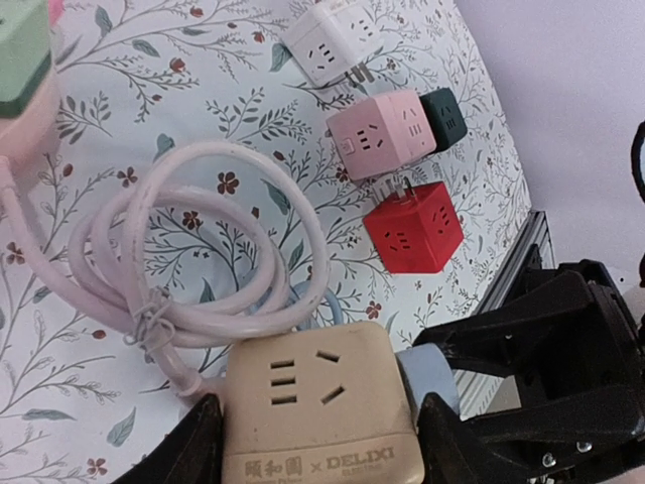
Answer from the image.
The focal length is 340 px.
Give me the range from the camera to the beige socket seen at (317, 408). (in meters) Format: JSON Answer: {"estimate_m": 0.087}
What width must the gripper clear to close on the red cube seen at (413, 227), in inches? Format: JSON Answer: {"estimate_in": 3.1}
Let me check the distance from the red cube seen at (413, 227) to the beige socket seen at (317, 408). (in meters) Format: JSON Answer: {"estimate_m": 0.199}
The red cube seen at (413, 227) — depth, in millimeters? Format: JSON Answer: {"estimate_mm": 263}
